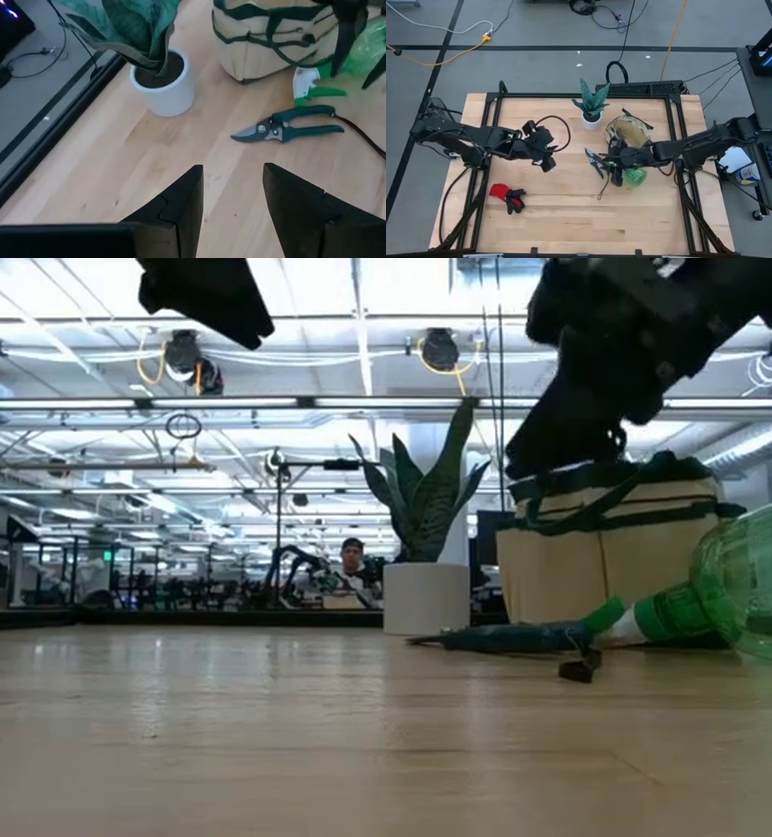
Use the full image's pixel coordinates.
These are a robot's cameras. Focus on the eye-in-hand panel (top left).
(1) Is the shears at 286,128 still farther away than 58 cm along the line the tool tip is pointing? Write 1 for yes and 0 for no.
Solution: 0
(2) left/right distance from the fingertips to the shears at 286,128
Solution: Right by 10.7 cm.
